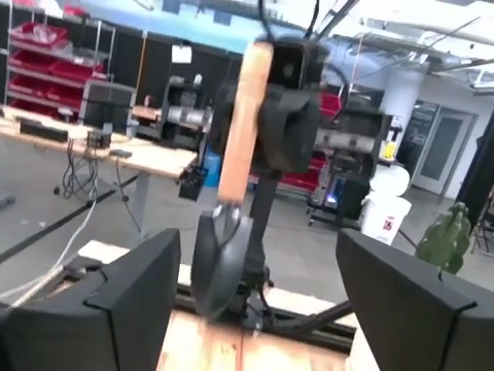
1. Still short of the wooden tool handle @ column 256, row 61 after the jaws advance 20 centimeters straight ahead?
No.
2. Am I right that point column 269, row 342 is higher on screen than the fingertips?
No.
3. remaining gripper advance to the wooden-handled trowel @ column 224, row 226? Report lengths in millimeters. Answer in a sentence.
The forward distance from the fingertips along the tool axis to the wooden-handled trowel @ column 224, row 226 is 84 millimeters.
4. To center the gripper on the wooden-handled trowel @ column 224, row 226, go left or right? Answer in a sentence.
Compared with the jaws, the wooden-handled trowel @ column 224, row 226 is off to the left.
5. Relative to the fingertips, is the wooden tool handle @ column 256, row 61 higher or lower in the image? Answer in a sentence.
In the image, the wooden tool handle @ column 256, row 61 appears higher than the fingertips.
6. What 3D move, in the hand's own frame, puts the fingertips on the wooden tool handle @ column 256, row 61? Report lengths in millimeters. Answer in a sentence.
The gripper should go 4 millimeters to the right, 59 millimeters up and 111 millimeters forward.
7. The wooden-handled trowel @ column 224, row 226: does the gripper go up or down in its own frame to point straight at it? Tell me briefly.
You'd move down.
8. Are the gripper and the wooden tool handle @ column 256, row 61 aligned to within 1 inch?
No.
